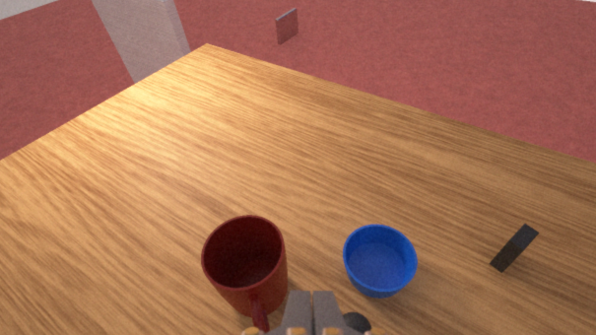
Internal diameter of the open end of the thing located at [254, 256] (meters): 0.079
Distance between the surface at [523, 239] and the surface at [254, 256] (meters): 0.316
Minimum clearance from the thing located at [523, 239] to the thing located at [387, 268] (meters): 0.099
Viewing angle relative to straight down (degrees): 43
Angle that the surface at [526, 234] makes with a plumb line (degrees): 90
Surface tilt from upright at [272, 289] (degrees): 2
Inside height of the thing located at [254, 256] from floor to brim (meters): 0.090
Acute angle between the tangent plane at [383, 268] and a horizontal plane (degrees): 0
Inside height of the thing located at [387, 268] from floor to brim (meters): 0.032
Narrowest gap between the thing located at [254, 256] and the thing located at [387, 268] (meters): 0.066
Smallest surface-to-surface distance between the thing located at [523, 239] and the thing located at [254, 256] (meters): 0.250
